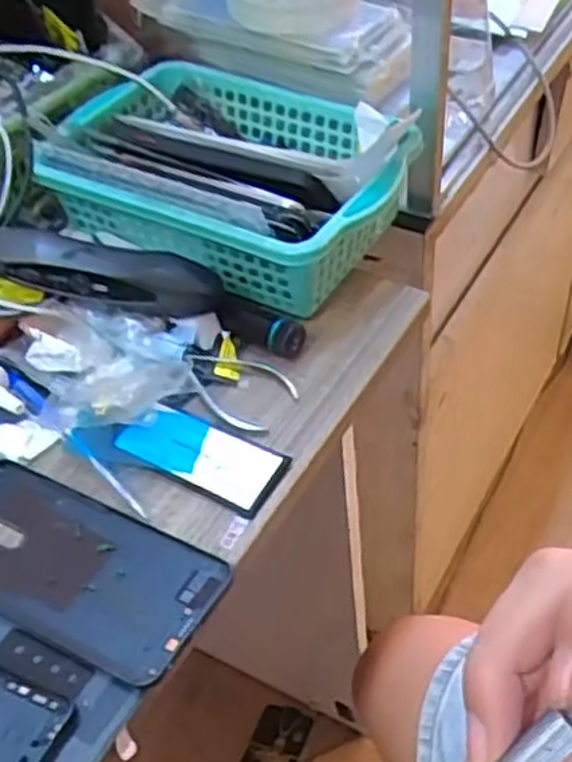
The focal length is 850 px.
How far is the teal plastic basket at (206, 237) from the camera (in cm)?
58.3
